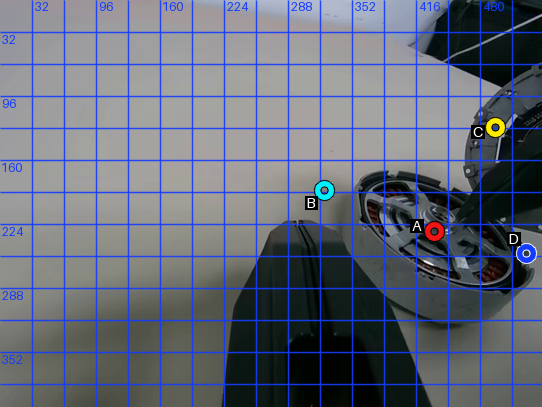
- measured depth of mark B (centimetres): 21.8
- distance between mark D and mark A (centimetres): 4.7
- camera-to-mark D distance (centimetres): 16.4
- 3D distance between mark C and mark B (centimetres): 9.8
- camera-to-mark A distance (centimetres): 16.5
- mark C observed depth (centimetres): 16.4
